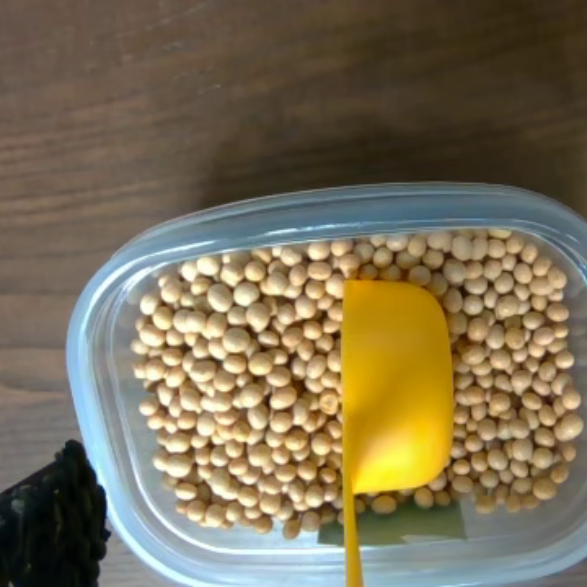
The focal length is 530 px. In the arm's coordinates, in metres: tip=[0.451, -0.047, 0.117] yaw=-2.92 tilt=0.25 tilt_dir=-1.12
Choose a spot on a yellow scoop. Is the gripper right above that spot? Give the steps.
Yellow scoop: pixel (400, 401)
Spot straight below the gripper: (357, 381)
Error right in the picture ≈ 0.012 m
Error up in the picture ≈ -0.006 m
Picture right, in the arm's axes = (cos(yaw), sin(yaw)) = (cos(-2.92), sin(-2.92)) = (-0.976, -0.220)
Picture up, in the arm's axes = (-sin(yaw), cos(yaw)) = (0.220, -0.976)
Move = error right * picture right + error up * picture up = 0.012 * (-0.976, -0.220) + (-0.006) * (0.220, -0.976) = (-0.013, 0.003) m
Target = tip + move = (0.451, -0.047) + (-0.013, 0.003) = (0.438, -0.044) m
Distance to move = sqrt((-0.013)^2 + 0.003^2) = 0.013 m
Lined up (within 0.02 m)? 0.013 < 0.02, so yes
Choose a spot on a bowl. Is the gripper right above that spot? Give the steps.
Bowl: pixel (525, 545)
Spot straight below the gripper: (357, 381)
Error right in the picture ≈ 0.051 m
Error up in the picture ≈ -0.054 m
Picture right, in the arm's axes = (cos(yaw), sin(yaw)) = (cos(-2.92), sin(-2.92)) = (-0.976, -0.220)
Picture up, in the arm's axes = (-sin(yaw), cos(yaw)) = (0.220, -0.976)
Move = error right * picture right + error up * picture up = 0.051 * (-0.976, -0.220) + (-0.054) * (0.220, -0.976) = (-0.062, 0.041) m
Target = tip + move = (0.451, -0.047) + (-0.062, 0.041) = (0.389, -0.006) m
Distance to move = sqrt((-0.062)^2 + 0.041^2) = 0.074 m
Lined up (within 0.02 m)? 0.074 >= 0.02, so no
